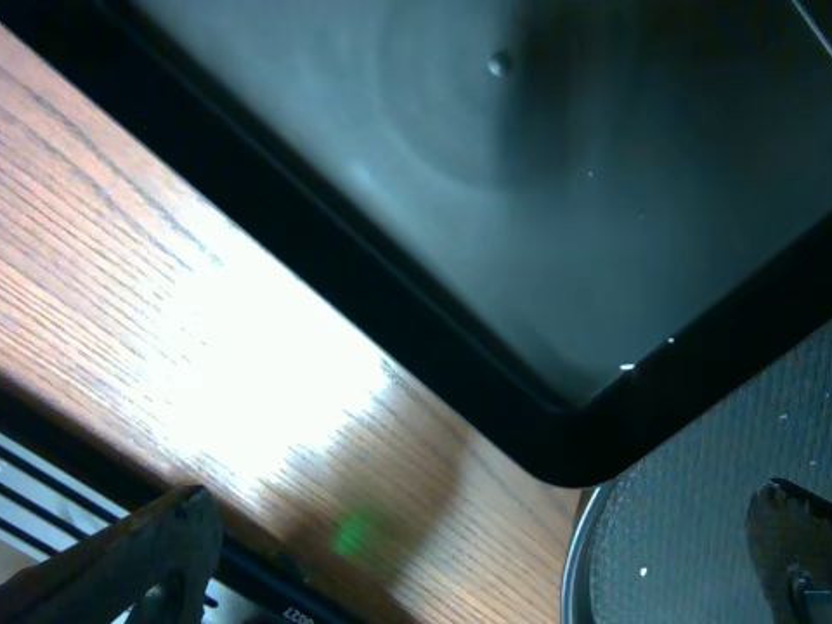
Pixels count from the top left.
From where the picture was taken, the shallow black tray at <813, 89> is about 0.196m away.
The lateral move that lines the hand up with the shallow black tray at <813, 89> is 0.116m to the right.
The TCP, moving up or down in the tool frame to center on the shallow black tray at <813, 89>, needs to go 0.057m up.
